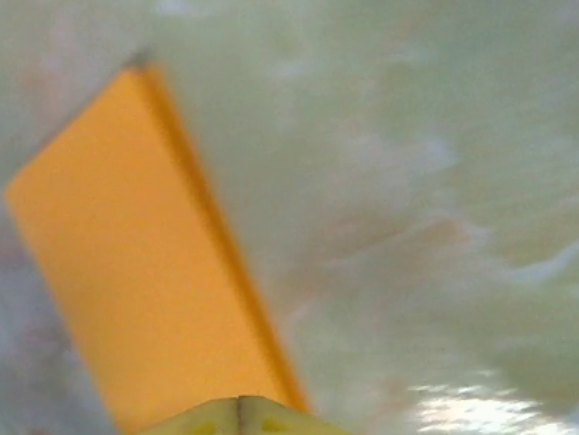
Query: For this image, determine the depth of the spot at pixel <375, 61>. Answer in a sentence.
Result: Its depth is about 0.092 m.
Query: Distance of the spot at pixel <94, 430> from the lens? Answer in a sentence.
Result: I'd estimate 0.213 m.
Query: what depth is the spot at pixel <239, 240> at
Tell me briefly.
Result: Around 0.126 m.
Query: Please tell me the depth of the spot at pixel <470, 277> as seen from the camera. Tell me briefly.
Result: Looks like 0.093 m.
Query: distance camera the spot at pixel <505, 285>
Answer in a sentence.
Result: I'd estimate 0.090 m.
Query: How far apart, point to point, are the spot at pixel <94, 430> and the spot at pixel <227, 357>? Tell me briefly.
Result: Around 0.107 m, point to point.
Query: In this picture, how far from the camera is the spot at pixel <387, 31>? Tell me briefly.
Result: About 0.089 m.
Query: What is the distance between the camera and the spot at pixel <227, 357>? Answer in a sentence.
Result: The spot at pixel <227, 357> sits about 0.142 m away.
